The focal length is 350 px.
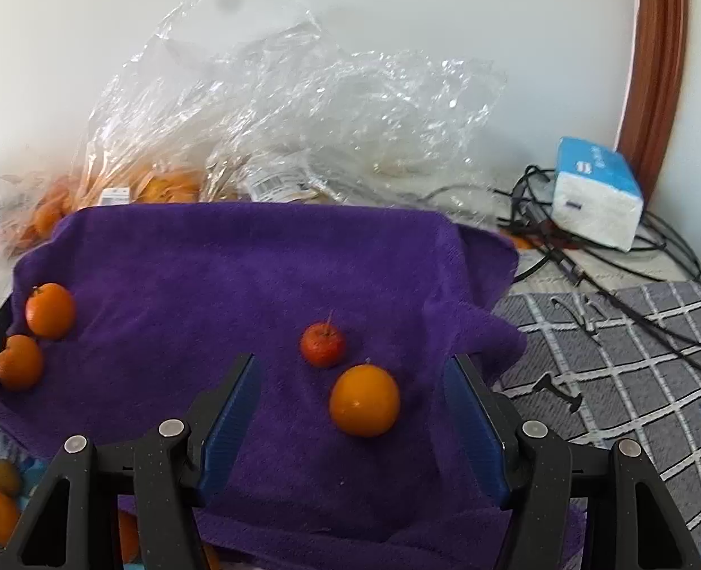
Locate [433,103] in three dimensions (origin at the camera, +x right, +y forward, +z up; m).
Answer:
(0.066, 0.243, 0.142)

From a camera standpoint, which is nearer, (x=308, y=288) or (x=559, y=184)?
(x=308, y=288)

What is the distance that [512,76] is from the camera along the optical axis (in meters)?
0.313

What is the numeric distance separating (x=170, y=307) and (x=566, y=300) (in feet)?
0.889

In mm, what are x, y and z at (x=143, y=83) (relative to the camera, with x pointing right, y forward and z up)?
(-205, 256, 195)

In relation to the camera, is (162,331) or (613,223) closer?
(162,331)

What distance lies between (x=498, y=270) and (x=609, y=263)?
12.5 centimetres

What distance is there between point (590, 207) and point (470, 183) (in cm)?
11.6

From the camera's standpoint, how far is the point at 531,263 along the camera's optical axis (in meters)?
0.243

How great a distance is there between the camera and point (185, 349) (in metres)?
0.187

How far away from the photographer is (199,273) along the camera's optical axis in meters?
0.236

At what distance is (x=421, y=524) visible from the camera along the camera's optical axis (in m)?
0.116

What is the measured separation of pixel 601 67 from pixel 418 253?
378 millimetres

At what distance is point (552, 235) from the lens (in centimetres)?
26.5

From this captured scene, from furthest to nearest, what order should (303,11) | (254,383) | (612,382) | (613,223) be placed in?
(303,11) → (613,223) → (612,382) → (254,383)

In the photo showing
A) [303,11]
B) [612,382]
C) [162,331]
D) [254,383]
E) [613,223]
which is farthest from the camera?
[303,11]

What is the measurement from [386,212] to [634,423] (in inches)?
8.22

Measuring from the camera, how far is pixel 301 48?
0.906ft

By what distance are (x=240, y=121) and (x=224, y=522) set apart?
0.318 metres

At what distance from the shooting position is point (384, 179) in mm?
295

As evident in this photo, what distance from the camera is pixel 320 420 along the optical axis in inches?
6.18

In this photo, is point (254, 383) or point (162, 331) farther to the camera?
point (162, 331)

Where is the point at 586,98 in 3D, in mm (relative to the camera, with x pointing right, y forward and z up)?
(301, 320, 234)
